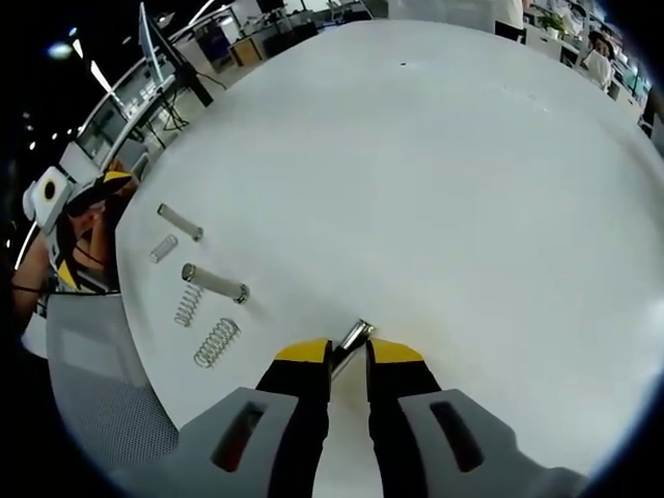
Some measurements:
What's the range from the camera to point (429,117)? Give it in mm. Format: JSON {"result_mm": 192}
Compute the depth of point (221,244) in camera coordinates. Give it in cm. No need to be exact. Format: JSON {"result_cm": 19}
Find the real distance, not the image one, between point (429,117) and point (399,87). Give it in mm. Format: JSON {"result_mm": 85}
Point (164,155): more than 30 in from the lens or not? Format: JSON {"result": false}
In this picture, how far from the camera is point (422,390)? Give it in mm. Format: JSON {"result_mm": 62}
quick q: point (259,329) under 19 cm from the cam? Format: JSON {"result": true}
